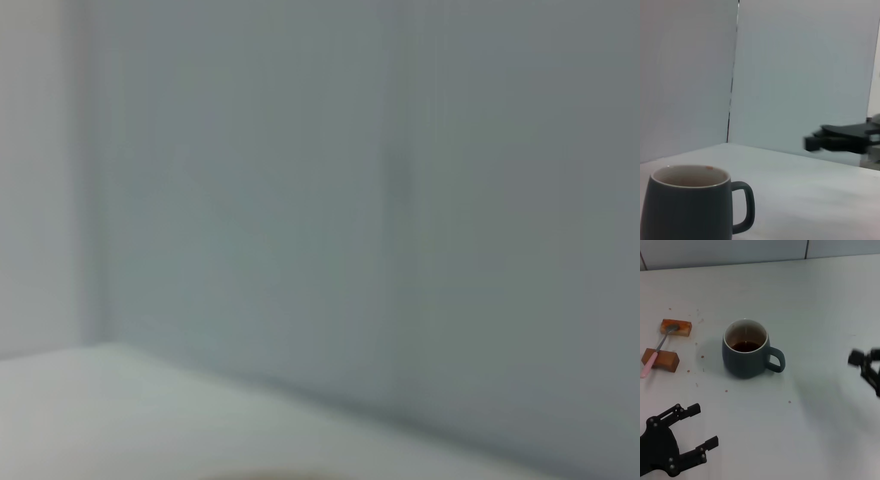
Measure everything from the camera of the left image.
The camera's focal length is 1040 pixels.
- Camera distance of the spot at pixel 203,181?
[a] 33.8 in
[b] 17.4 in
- a
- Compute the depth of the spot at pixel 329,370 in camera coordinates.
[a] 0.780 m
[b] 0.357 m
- a
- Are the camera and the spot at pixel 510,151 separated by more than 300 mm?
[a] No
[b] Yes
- b
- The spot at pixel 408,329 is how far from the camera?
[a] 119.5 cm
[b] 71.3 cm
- b
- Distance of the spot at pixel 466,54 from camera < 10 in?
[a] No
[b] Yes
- a
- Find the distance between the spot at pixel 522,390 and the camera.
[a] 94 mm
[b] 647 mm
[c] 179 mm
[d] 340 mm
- b
